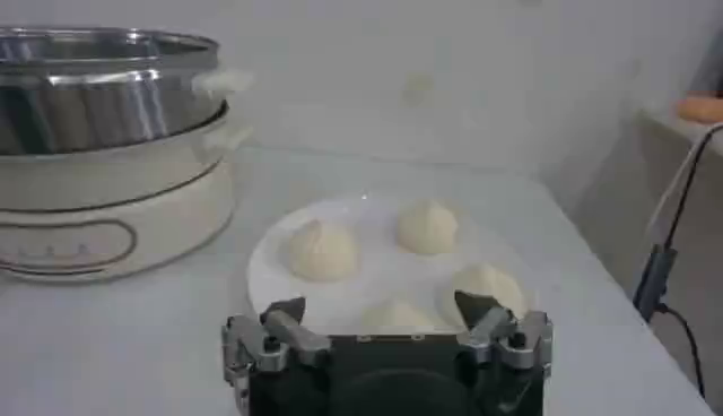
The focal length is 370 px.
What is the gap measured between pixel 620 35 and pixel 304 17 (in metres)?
0.521

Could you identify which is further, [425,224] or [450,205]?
[450,205]

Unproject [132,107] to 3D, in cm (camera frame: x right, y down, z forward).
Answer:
(-21.0, -9.5, 33.1)

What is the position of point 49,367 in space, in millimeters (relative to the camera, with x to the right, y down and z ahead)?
(-265, 130, 307)

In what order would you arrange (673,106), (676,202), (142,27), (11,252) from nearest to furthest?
(11,252) → (676,202) → (673,106) → (142,27)

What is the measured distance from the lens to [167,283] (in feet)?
1.315

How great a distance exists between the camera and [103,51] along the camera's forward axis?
1.609ft

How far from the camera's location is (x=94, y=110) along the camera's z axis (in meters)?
0.311

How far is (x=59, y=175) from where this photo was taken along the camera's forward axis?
321mm

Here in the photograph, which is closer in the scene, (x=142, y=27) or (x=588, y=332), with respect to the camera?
(x=588, y=332)

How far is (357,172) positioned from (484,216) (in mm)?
239

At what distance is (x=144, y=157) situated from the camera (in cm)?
35.6

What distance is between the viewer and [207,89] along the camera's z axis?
0.380 metres

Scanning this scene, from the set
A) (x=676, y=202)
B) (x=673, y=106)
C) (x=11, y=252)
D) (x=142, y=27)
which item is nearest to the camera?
(x=11, y=252)

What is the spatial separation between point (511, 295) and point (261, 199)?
38.1 cm

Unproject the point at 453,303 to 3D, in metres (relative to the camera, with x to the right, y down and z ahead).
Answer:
(0.094, 0.095, 0.388)

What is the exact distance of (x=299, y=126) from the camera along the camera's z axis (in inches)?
28.83

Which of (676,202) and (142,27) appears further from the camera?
(142,27)

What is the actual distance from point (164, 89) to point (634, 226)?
86.1cm

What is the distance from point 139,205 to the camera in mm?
370

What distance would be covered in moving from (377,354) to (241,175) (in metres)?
0.575

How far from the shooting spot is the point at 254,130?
748 millimetres

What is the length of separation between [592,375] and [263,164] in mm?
581
